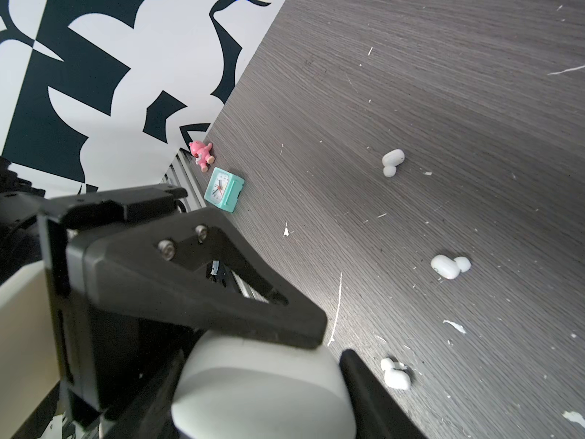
Query: ok so pixel (x=520, y=361) and pixel (x=119, y=93), which one is further away from the camera in this shot
Result: My answer is pixel (x=119, y=93).
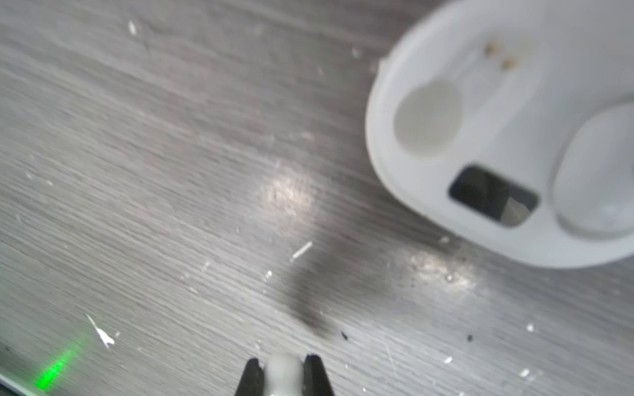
Query: ok so pixel (x=347, y=306) and pixel (x=559, y=50), which one is further away from the camera in this shot
Result: My answer is pixel (x=347, y=306).
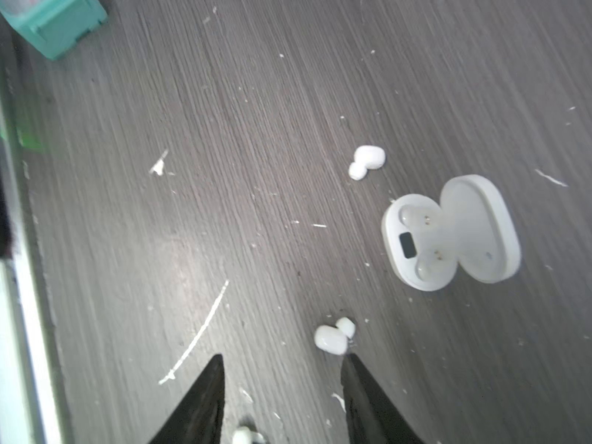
Query: ok so pixel (x=243, y=415) and pixel (x=212, y=69), which one is further away from the camera in this shot
Result: My answer is pixel (x=212, y=69).
